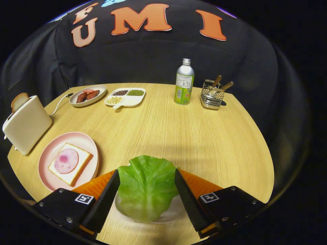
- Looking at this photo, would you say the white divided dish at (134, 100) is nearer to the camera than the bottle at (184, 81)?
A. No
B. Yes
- A.
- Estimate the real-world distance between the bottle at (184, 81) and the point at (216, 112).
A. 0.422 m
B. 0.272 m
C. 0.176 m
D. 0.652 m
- C.
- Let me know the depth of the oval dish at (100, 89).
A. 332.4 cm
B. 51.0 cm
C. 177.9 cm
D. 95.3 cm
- B.
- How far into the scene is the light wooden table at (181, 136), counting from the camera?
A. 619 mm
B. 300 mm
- B.
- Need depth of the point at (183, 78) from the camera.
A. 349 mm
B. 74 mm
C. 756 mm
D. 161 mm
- A.
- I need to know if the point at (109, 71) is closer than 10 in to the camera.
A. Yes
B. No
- B.
